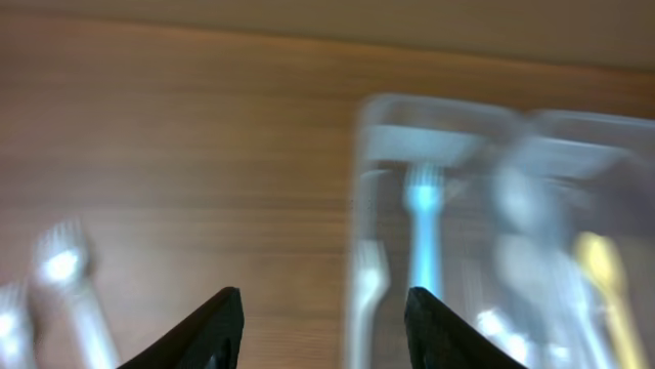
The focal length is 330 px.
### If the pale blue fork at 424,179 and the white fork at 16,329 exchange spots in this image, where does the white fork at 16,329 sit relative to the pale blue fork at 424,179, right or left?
right

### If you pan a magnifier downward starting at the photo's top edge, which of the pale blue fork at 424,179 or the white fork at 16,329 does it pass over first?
the pale blue fork

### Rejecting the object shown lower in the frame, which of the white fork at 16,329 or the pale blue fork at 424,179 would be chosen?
the pale blue fork

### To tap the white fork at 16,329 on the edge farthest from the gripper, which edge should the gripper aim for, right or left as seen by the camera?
left

